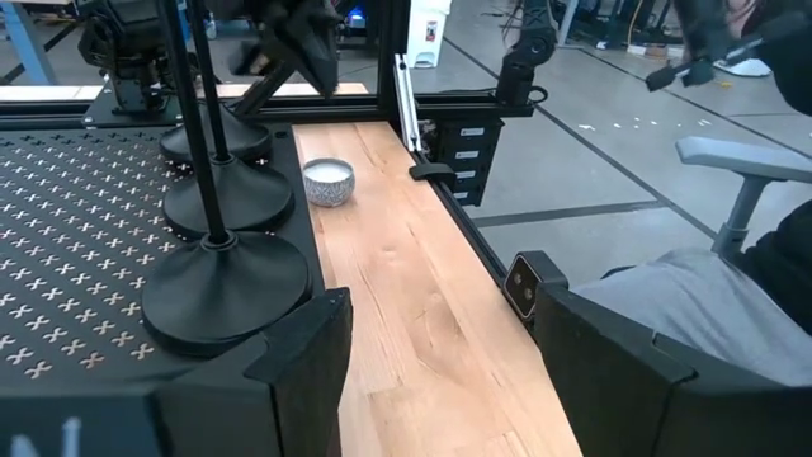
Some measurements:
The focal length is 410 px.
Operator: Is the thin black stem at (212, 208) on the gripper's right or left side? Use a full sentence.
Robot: Compared with the jaws, the thin black stem at (212, 208) is off to the left.
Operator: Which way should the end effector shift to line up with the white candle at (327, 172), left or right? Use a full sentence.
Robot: In the photo, the white candle at (327, 172) is found to the left of the gripper.
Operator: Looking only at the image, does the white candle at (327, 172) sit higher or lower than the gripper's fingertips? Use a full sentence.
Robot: In the image, the white candle at (327, 172) appears higher than the gripper's fingertips.
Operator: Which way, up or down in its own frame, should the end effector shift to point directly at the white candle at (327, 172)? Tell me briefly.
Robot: Shift down.
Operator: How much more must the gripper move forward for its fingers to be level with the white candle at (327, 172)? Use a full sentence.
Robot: For the fingertips to be even with the white candle at (327, 172), the arm must advance 379 mm.
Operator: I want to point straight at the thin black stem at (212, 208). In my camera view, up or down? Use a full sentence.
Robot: To point straight at the thin black stem at (212, 208), the robot's hand shifts in its camera picture up.
